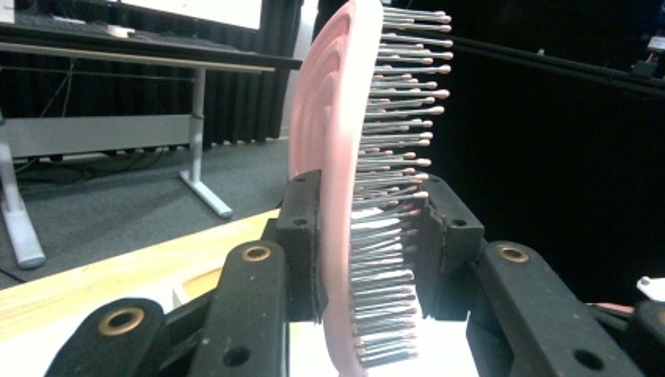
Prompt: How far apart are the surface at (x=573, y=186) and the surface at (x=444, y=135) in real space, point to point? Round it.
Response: 17 inches

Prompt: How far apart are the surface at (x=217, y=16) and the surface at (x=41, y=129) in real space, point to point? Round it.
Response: 33 inches

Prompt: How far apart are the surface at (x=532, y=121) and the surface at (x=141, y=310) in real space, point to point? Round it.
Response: 47 inches

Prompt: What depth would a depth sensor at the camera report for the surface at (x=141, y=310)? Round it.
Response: 2 inches

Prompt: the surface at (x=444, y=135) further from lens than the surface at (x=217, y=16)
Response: No

